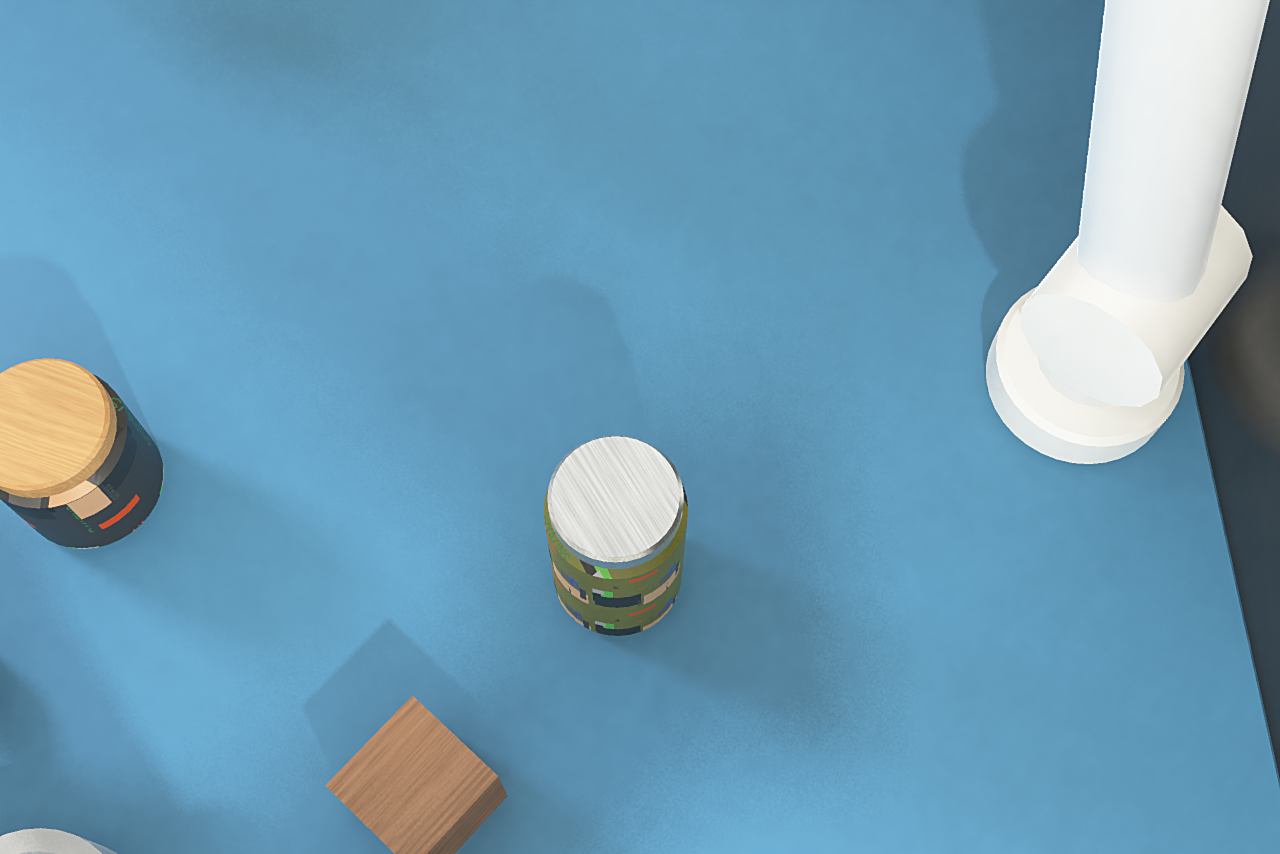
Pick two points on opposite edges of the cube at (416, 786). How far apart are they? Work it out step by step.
Physical span ≈ 7.2 cm
Endpoints: (369, 741), (469, 836)
Span in the image = √((469 − 369)² + (836 − 741)²) = 138 px
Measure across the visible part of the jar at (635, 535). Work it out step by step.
Physical span ≈ 6.8 cm
Endpoints: (546, 535), (685, 535)
Span in the image = 685 − 546 = 139 px
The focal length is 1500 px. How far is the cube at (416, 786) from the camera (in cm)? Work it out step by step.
Distance = focal length × physical span / span in the image = 1500 × 7.2 / 138 = 78.3 cm
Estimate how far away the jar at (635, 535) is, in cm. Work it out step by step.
Distance = focal length × physical span / span in the image = 1500 × 6.8 / 139 = 73.4 cm
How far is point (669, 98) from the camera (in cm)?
97.1
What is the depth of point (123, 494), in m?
0.814
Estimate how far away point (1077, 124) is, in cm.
96.5
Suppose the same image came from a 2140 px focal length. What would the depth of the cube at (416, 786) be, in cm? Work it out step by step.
Distance = focal length × physical span / span in the image = 2140 × 7.2 / 138 = 111.7 cm
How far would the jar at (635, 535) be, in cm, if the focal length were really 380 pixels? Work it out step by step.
Distance = focal length × physical span / span in the image = 380 × 6.8 / 139 = 18.6 cm
